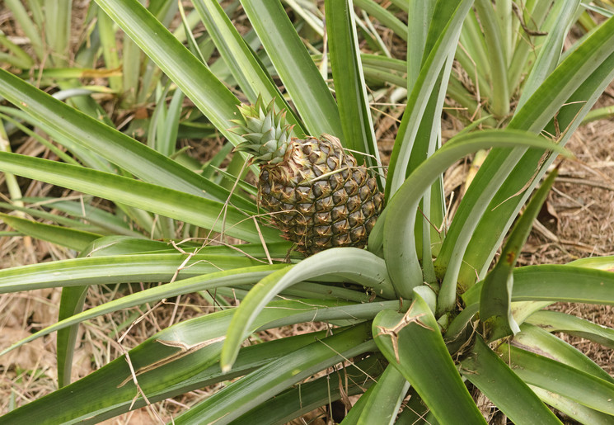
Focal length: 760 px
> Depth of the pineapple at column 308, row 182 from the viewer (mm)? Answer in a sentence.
In this image, the depth of the pineapple at column 308, row 182 is roughly 854 mm.
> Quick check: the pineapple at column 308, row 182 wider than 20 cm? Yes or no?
no
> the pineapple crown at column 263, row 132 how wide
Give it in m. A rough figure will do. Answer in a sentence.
The breadth of the pineapple crown at column 263, row 132 is about 0.07 m.
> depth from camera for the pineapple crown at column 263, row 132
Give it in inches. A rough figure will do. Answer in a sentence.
The camera sees the pineapple crown at column 263, row 132 at a depth of 33 in.
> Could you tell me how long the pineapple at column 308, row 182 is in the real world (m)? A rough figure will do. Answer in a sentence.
Based on the photo, the length of the pineapple at column 308, row 182 is estimated at 0.22 m.
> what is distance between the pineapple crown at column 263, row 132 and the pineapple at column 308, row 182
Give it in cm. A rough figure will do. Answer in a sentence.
The straight-line distance between the pineapple crown at column 263, row 132 and the pineapple at column 308, row 182 is 8 cm.
